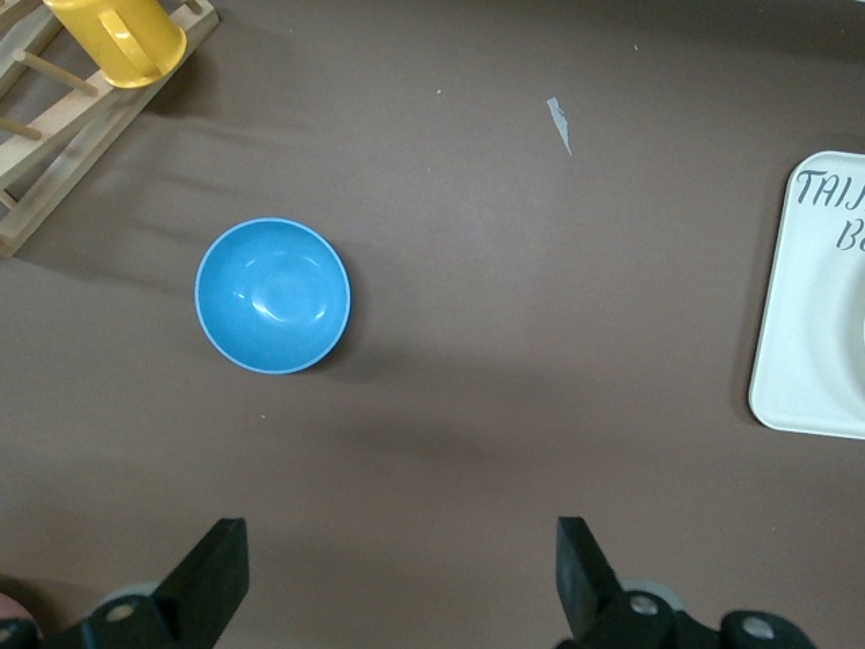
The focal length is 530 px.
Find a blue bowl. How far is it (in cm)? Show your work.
Location: (272, 283)
Edges: (272, 218), (272, 373)
Span in the image = 373 - 218 = 155 px
Actual span ≈ 13.6 cm
Distance = focal length · actual span / span in the image = 530 · 13.6 / 155 = 46.5 cm
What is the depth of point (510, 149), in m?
0.49
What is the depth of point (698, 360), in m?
0.51
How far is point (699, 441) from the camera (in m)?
0.52
